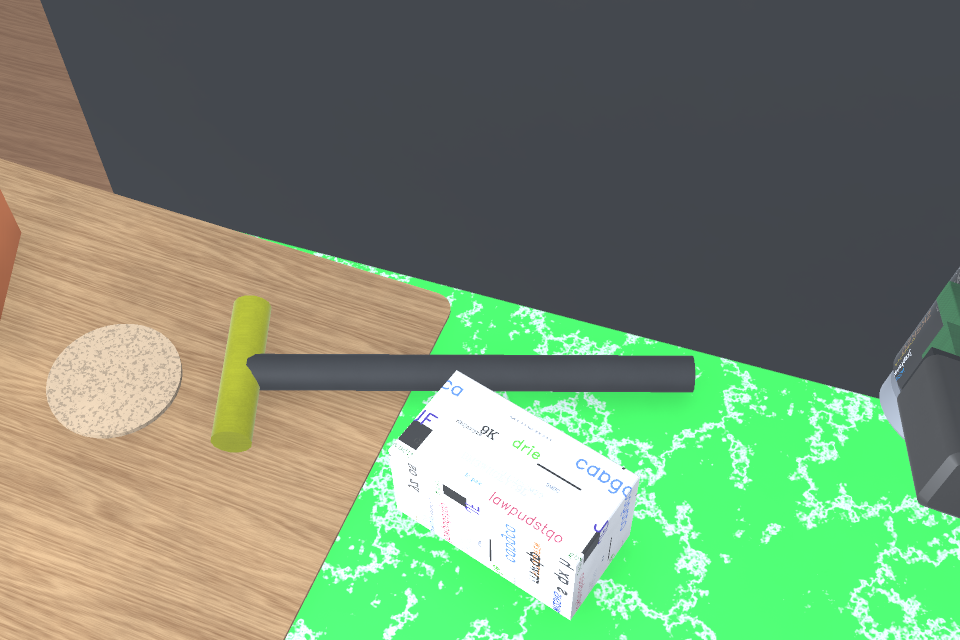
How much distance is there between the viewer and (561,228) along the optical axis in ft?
4.404

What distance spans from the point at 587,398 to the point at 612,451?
4.4cm

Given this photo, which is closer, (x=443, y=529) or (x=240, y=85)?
(x=443, y=529)

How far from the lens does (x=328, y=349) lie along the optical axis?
0.861 metres

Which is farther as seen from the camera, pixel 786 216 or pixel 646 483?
pixel 786 216

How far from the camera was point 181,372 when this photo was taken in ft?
2.782

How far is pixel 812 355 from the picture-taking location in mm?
1371

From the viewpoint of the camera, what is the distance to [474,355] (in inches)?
32.59

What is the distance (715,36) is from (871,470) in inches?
17.36

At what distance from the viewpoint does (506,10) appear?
1127 mm

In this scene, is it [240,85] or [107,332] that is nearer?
[107,332]

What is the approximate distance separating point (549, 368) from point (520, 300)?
25.78 inches

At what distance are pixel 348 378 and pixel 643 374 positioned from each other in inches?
7.71

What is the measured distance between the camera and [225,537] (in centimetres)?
77.7

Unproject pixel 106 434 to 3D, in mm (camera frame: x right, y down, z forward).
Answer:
(-248, 76, 819)

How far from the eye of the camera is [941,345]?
505 mm

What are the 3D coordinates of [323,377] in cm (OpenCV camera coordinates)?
(-10.4, 3.8, 82.2)

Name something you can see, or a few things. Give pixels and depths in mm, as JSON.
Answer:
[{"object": "coaster", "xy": [114, 381], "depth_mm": 844}, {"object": "hammer", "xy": [411, 373], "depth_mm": 820}]
